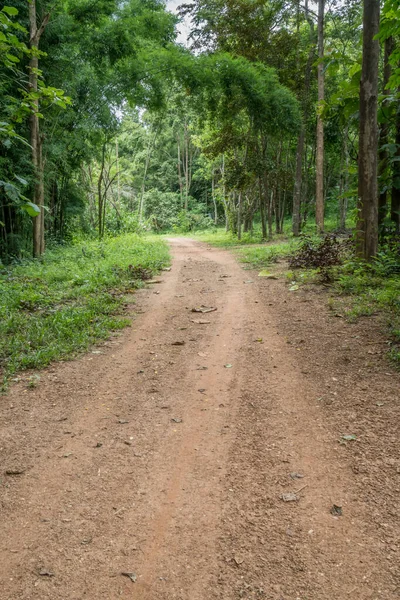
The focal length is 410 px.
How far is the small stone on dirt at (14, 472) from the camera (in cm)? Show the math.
Endpoints: (5, 472), (24, 472)
Real span ≈ 12.9 cm
Span in pixels = 24 − 5 = 19 px
Distance from the camera = focal length × real span / span in pixels = 410 × 12.9 / 19 = 278.4 cm
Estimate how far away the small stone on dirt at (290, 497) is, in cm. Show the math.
Endpoints: (280, 499), (298, 496)
Real span ≈ 11.2 cm
Span in pixels = √((298 − 280)² + (499 − 496)²) = 18 px
Distance from the camera = focal length × real span / span in pixels = 410 × 11.2 / 18 = 255.1 cm
